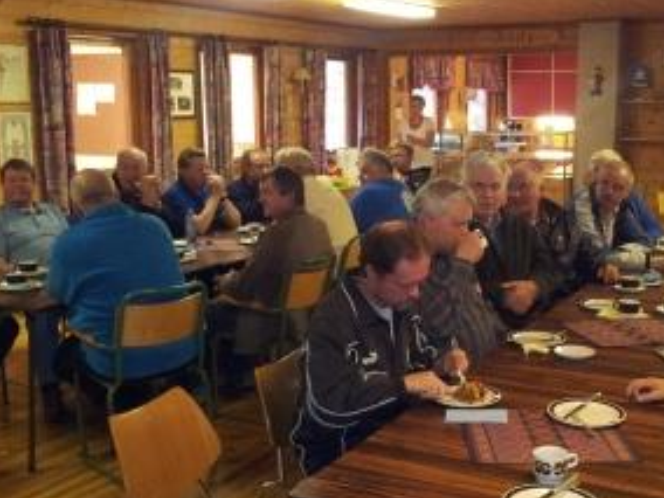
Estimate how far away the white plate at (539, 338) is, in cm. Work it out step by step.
Edges: (508, 336), (564, 338)
True size ≈ 18.4 cm
Size in the image = √((564 − 508)² + (338 − 336)²) = 56 px
Focal length ≈ 900 px
Depth = focal length × true size ÷ size in the image = 900 × 18.4 ÷ 56 = 295.7 cm
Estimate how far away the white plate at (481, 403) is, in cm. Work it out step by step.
Edges: (437, 402), (502, 394)
True size ≈ 16.9 cm
Size in the image = √((502 − 437)² + (402 − 394)²) = 65 px
Depth = focal length × true size ÷ size in the image = 900 × 16.9 ÷ 65 = 234.0 cm
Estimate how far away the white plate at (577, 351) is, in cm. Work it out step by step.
Edges: (552, 350), (596, 353)
True size ≈ 13.6 cm
Size in the image = √((596 − 552)² + (353 − 350)²) = 44 px
Depth = focal length × true size ÷ size in the image = 900 × 13.6 ÷ 44 = 278.2 cm
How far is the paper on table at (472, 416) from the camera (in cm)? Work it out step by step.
Edges: (444, 416), (508, 416)
True size ≈ 15.9 cm
Size in the image = 508 − 444 = 64 px
Depth = focal length × true size ÷ size in the image = 900 × 15.9 ÷ 64 = 223.6 cm
